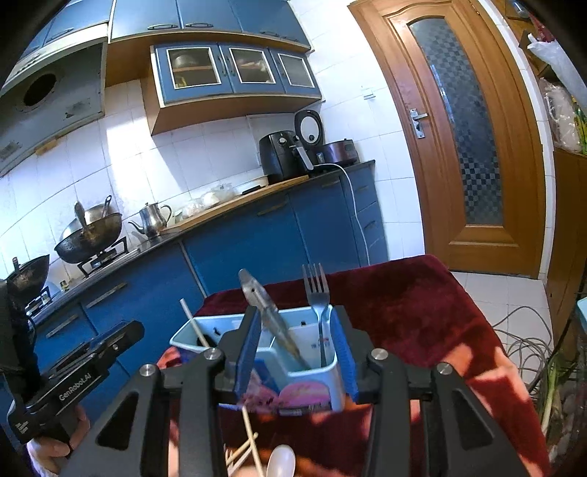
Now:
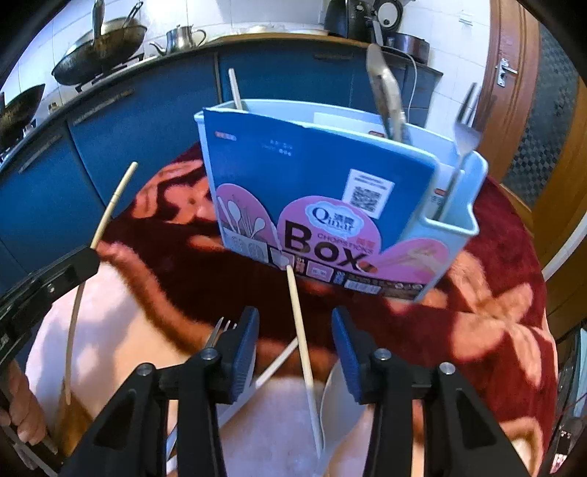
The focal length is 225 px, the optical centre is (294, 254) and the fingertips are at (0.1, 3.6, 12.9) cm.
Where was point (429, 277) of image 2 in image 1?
[325, 397]
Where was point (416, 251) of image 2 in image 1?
[298, 390]
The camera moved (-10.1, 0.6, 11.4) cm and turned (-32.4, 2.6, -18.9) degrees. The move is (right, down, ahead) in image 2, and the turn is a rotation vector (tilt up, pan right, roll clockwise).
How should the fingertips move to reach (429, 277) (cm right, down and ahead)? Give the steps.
Match in image 1: (325, 397)
Lens distortion: too large to triangulate
Depth ≈ 13.5 cm
Right of the camera ≈ 9.3 cm
Down from the camera ≈ 1.6 cm
From the fingertips = (right, down, depth) - fingertips = (9.3, 1.6, 13.5) - (0.1, 3.6, 12.9) = (9.2, -2.0, 0.6) cm
Is that point where the fingertips would close? no
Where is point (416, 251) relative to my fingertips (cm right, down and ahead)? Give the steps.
Match in image 1: (298, 390)
Lens distortion: too large to triangulate
Depth ≈ 11.8 cm
Right of the camera ≈ 7.1 cm
Down from the camera ≈ -0.2 cm
From the fingertips = (right, down, depth) - fingertips = (7.1, -0.2, 11.8) - (0.1, 3.6, 12.9) = (7.0, -3.8, -1.1) cm
Is that point where the fingertips would close? no
